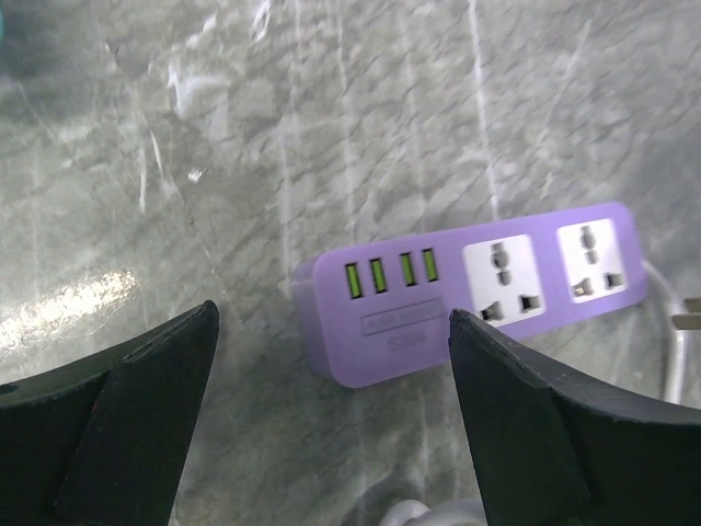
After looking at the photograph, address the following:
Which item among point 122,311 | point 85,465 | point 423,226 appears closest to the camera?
point 85,465

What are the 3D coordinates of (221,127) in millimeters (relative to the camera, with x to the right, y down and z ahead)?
(-51, -56, 172)

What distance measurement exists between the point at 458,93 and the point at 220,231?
135 millimetres

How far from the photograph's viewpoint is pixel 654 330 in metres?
0.239

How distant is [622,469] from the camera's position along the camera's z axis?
0.057 m

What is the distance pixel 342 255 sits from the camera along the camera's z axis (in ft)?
0.493

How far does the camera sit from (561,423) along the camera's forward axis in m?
0.071

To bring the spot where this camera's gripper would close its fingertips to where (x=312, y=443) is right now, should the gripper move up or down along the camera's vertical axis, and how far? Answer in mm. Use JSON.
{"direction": "down", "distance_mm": 52}

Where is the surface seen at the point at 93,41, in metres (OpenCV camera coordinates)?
(-0.096, -0.085, 0.159)

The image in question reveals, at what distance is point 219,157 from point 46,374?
0.106 metres

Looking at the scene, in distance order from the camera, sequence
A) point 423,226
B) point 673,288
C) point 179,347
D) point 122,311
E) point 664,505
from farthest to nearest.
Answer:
point 673,288, point 423,226, point 122,311, point 179,347, point 664,505

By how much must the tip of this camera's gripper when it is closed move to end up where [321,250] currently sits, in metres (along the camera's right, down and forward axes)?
(-0.006, -0.024, 0.030)

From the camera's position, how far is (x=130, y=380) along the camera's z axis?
0.092 metres

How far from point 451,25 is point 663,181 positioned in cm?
16.0

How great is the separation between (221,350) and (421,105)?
143 millimetres

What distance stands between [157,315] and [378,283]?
81 millimetres

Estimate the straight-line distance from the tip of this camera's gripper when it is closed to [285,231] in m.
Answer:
0.046

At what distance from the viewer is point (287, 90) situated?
0.183 meters

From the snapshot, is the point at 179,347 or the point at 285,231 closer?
the point at 179,347

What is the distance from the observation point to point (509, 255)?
0.173 meters

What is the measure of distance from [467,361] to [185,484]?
0.109 metres

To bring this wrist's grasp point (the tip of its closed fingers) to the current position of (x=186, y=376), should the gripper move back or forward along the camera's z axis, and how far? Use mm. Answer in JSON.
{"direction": "back", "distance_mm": 27}

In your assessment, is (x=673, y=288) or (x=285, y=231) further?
(x=673, y=288)

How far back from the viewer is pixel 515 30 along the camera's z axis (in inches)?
9.09

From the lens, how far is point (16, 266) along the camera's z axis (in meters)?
0.143

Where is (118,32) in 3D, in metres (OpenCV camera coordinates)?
(-0.088, -0.090, 0.163)

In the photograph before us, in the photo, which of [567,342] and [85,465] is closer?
[85,465]
